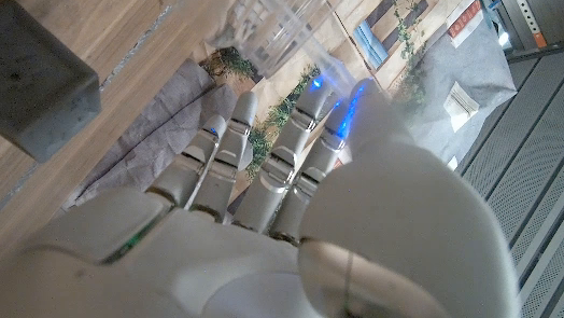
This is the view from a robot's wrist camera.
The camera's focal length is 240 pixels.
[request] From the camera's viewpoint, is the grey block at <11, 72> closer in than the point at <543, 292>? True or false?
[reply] true
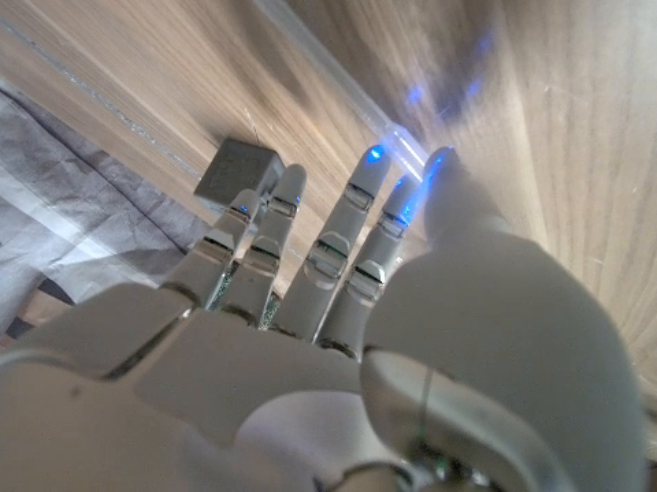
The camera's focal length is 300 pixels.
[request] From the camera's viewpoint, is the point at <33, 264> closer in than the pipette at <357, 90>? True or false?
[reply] false
